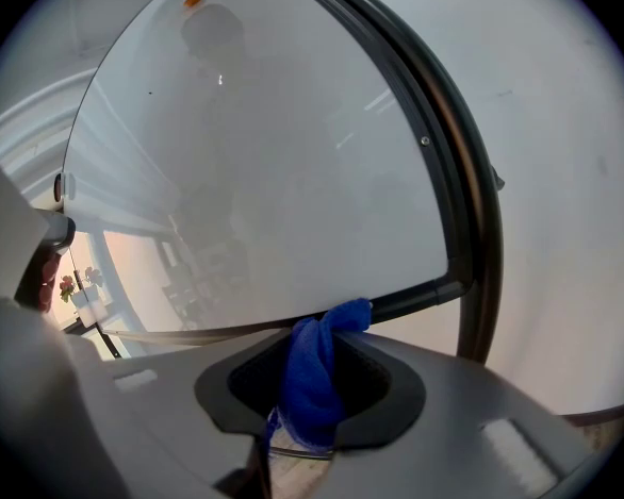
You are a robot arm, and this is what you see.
The spot at pixel (308, 188) is at a depth of 3 inches.
The spot at pixel (288, 339) lies at roughly 4 inches from the camera.
Measured from the camera, the spot at pixel (412, 239) is 3 inches away.
The distance from the camera to the spot at pixel (357, 113) comes out to 3 inches.
The spot at pixel (333, 250) sits 4 inches from the camera.
The camera sees the spot at pixel (361, 151) at a depth of 3 inches.
The camera sees the spot at pixel (359, 253) at a depth of 4 inches.
